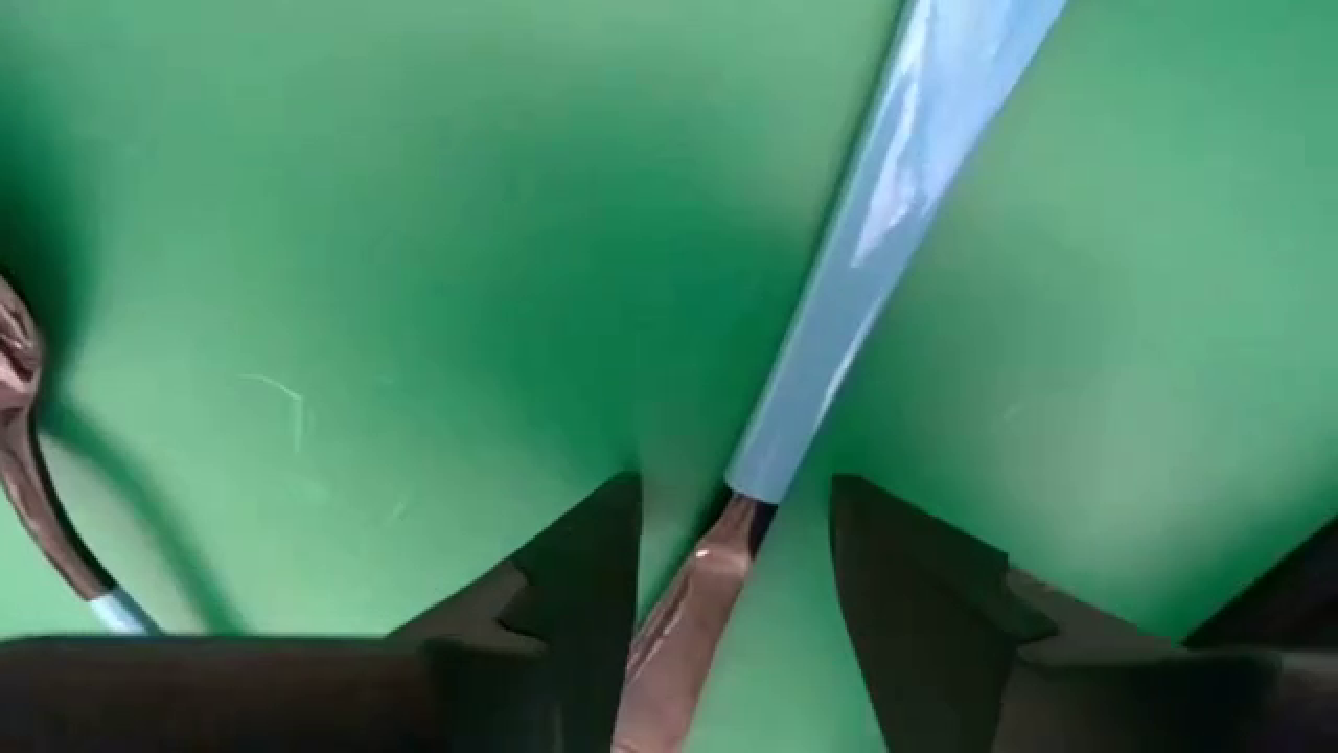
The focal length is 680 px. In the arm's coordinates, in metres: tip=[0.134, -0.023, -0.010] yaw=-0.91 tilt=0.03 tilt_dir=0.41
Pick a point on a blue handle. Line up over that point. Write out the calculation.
Blue handle: at (879, 233)
Going straight down, the gripper lands at: (737, 495)
Offset right in the picture ~ 0.018 m
Offset up in the picture ~ 0.042 m
Picture right, in the arm's axes = (cos(yaw), sin(yaw)) = (cos(-0.91), sin(-0.91)) = (0.614, -0.790)
Picture up, in the arm's axes = (-sin(yaw), cos(yaw)) = (0.790, 0.614)
Move = offset right * picture right + offset up * picture up = 0.018 * (0.614, -0.790) + 0.042 * (0.790, 0.614) = (0.044, 0.012) m
New position = tip + move = (0.134, -0.023) + (0.044, 0.012) = (0.178, -0.011) m
Length of the move = sqrt(0.044**2 + 0.012**2) = 0.046 m
Already lined up (within 0.02 m)? 0.046 >= 0.02, so no
